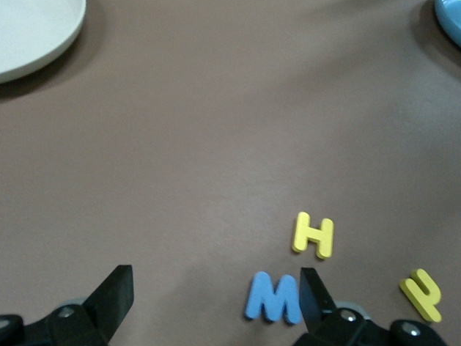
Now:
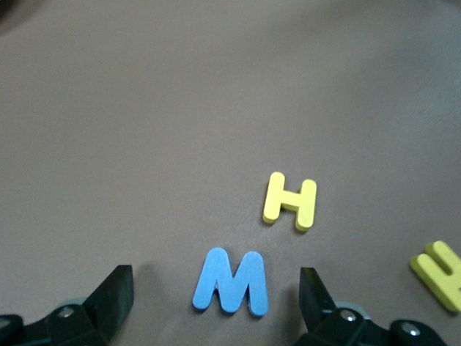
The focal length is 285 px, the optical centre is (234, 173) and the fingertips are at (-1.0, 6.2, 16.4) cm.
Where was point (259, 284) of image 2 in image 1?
[293, 300]
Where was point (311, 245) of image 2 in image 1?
[328, 270]
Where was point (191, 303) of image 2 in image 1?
[244, 313]
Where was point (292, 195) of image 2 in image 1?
[315, 231]
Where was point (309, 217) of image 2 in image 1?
[328, 249]
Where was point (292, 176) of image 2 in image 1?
[314, 216]
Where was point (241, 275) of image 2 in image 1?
[280, 292]
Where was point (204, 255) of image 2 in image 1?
[250, 276]
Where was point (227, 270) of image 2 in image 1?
[269, 288]
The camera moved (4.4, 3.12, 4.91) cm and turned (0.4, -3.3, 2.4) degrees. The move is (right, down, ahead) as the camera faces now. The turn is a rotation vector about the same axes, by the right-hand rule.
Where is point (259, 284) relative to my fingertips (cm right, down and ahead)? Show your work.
Match in image 1: (293, 300)
Lens distortion: small
With the camera's turn undone = (293, 300) rotated by (-0.4, 3.3, -2.4) degrees = (316, 301)
Shift in x = 316 - 259 = 57 px
Pixels from centre = 316 - 234 = 82 px
Depth = (focal length × move right - pixels from centre × move ahead) / shift = (285 × 4.4 - 82 × 4.91) / 57 = (1254 - 402.62) / 57 = 851.38 / 57 = 14.9 cm
Right of the camera = (x - centre x) × depth / focal length = (259 - 234) × 14.9 / 285 = 1.3 cm
Down from the camera = (y - centre y) × depth / focal length = (284 - 173) × 14.9 / 285 = 5.8 cm
From the fingertips = (right, down, depth) - fingertips = (1.3, 5.8, 14.9) - (-1.0, 6.2, 16.4) = (2.3, -0.4, -1.5) cm
If I closed now, would that point be between the fingertips? maybe
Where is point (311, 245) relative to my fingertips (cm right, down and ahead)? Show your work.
Match in image 1: (328, 270)
Lens distortion: small
With the camera's turn undone = (328, 270) rotated by (-0.4, 3.3, -2.4) degrees = (351, 270)
Shift in x = 351 - 311 = 40 px
Pixels from centre = 351 - 234 = 117 px
Depth = (focal length × move right - pixels from centre × move ahead) / shift = (285 × 4.4 - 117 × 4.91) / 40 = (1254 - 574.47) / 40 = 679.53 / 40 = 17.0 cm
Right of the camera = (x - centre x) × depth / focal length = (311 - 234) × 17.0 / 285 = 4.6 cm
Down from the camera = (y - centre y) × depth / focal length = (245 - 173) × 17.0 / 285 = 4.3 cm
From the fingertips = (right, down, depth) - fingertips = (4.6, 4.3, 17.0) - (-1.0, 6.2, 16.4) = (5.6, -1.9, 0.6) cm
If I closed now, would that point be between the fingertips? no
